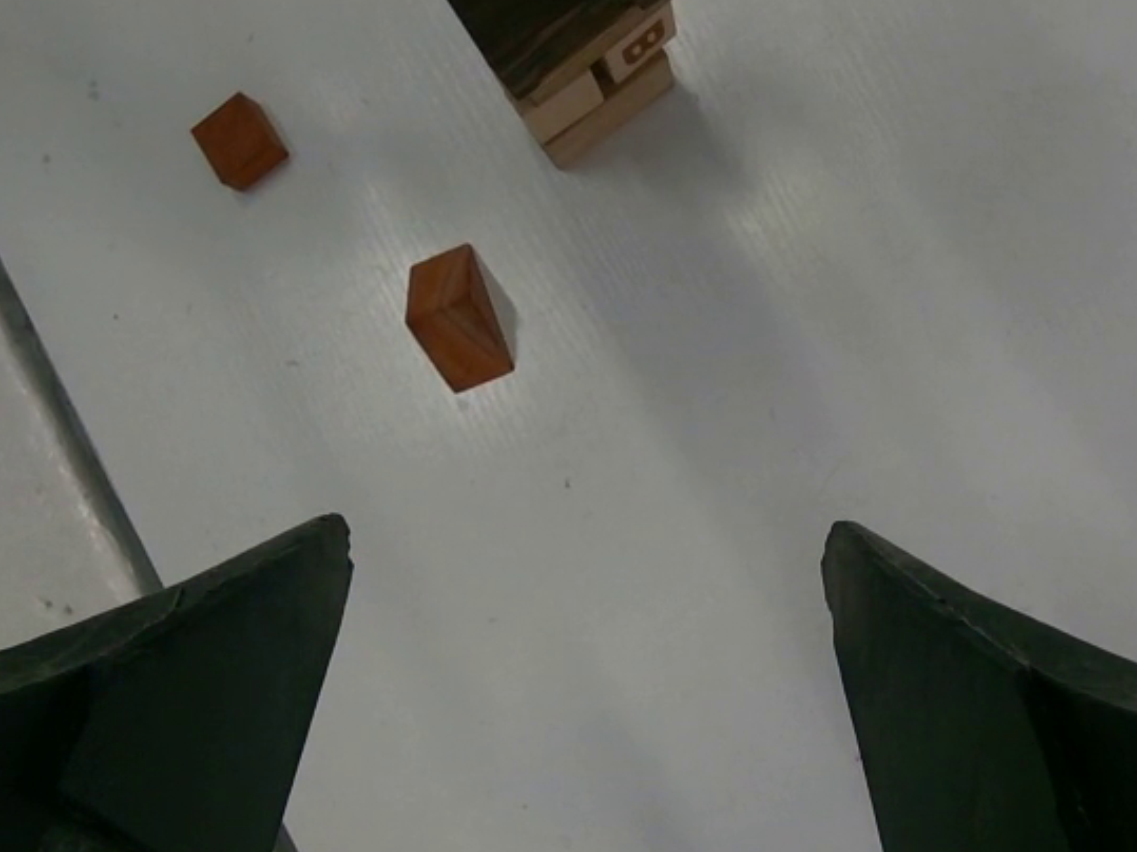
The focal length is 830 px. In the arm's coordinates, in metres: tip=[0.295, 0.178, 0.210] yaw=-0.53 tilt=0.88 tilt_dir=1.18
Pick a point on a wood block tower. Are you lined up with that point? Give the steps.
Wood block tower: pixel (566, 11)
Going straight down, the gripper lands at: (684, 474)
Gap right in the image ≈ -0.026 m
Gap up in the image ≈ 0.143 m
Image right, in the arm's axes = (cos(yaw), sin(yaw)) = (cos(-0.53), sin(-0.53)) = (0.863, -0.506)
Image up, in the arm's axes = (-sin(yaw), cos(yaw)) = (0.506, 0.863)
Move = gap right × image right + gap up × image up = -0.026 × (0.863, -0.506) + 0.143 × (0.506, 0.863) = (0.050, 0.137) m
Target = tip + move = (0.295, 0.178) + (0.050, 0.137) = (0.345, 0.315) m
Length of the move = √(0.050² + 0.137²) = 0.146 m
Lined up (within 0.02 m)? 0.146 ≥ 0.02, so no
